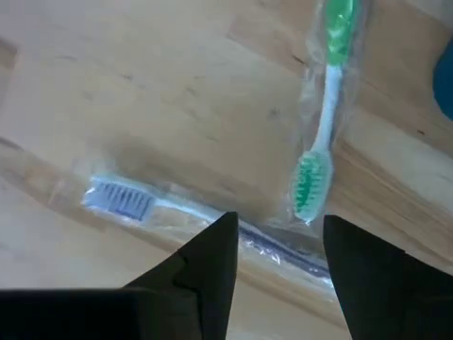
Is the target, the white-and-blue toothbrush near (125, 200), left or right of where the fingers are? Reply in plain English.
Answer:
Should be left.
I need to line up with the green toothbrush near (321, 142). How far sideways? Reply in plain English.
Answer:
Estimate: 2 centimeters to the right.
From the tips of the fingers, how far forward along the approach axis is the green toothbrush near (321, 142)? Reply in plain English.
Answer:
Roughly 3 centimeters.
What vertical jog, in the gripper's frame, puts the fingertips in line with the green toothbrush near (321, 142)? Reply in plain English.
Answer:
2 centimeters up in the wrist view.
How far ahead, along the approach direction, is the white-and-blue toothbrush near (125, 200) from the gripper fingers? Reply in plain English.
Answer:
Approximately 3 centimeters.
